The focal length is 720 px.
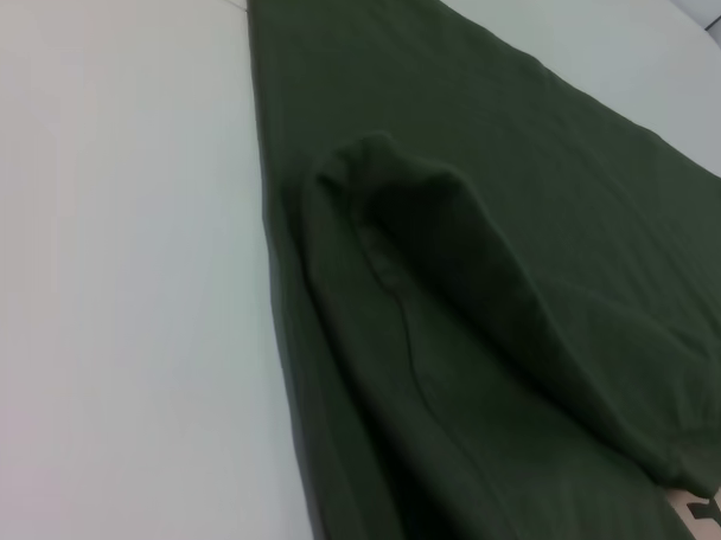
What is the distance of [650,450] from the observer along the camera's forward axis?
0.31 metres

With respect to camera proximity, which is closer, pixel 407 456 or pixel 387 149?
pixel 407 456

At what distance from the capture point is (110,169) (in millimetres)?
216

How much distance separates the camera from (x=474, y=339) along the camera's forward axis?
11.04 inches

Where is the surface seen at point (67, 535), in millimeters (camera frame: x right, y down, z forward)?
(-61, 55, 151)

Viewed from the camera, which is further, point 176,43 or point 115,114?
point 176,43

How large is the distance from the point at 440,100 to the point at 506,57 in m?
0.12

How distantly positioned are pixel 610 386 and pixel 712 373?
0.10m

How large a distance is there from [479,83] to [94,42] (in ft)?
0.83

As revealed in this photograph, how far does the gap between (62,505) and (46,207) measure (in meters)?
0.08

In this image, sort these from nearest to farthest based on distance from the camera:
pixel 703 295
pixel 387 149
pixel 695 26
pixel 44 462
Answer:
pixel 44 462 < pixel 387 149 < pixel 703 295 < pixel 695 26

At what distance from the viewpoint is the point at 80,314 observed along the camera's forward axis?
18.2 centimetres

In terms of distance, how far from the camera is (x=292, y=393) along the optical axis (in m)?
0.21

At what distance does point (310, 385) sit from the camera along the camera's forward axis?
0.21 meters

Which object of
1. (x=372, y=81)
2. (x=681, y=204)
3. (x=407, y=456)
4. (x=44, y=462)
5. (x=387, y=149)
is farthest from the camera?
(x=681, y=204)

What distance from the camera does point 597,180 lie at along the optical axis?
46.4 cm

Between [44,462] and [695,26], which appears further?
[695,26]

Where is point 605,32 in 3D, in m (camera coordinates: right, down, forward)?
(0.238, -0.231, 0.713)

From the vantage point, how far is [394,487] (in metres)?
0.21

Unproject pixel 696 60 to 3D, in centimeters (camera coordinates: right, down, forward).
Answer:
(42.8, -26.7, 93.5)

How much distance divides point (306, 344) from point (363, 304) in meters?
0.03

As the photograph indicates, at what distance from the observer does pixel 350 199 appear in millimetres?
274

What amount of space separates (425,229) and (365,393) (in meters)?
0.08
